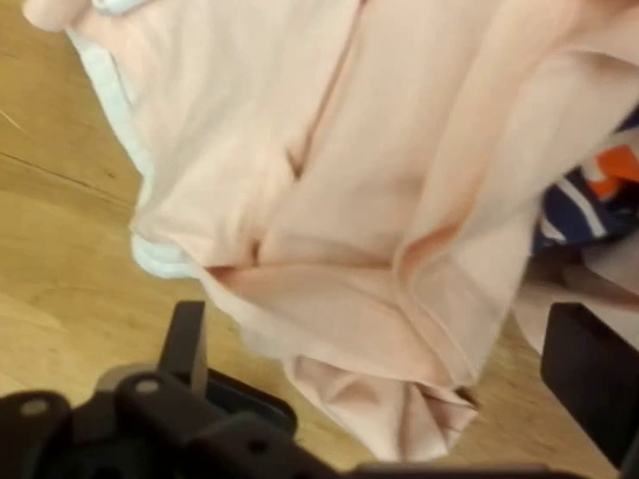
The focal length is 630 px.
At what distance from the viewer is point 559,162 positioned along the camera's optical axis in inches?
7.07

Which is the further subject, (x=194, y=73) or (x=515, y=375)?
(x=515, y=375)

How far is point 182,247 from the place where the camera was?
0.689 ft

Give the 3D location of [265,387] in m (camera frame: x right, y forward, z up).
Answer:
(-0.027, 0.306, -0.072)

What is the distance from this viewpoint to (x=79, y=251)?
12.31 inches

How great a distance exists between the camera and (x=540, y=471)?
10.0 cm

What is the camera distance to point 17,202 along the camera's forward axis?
31.4 centimetres

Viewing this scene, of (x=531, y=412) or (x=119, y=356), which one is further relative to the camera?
(x=119, y=356)

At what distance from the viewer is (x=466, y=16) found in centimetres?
18.1

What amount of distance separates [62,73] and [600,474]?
0.947 feet

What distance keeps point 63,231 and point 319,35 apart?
18.5 cm

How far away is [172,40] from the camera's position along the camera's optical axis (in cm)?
24.6

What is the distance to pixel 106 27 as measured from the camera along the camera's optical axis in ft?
0.848

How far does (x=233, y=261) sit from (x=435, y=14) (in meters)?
0.099

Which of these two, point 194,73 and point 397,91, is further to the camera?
point 194,73

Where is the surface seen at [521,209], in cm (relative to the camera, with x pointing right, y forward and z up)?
(5.8, 18.9, 0.9)

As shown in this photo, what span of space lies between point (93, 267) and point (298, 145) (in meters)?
0.164
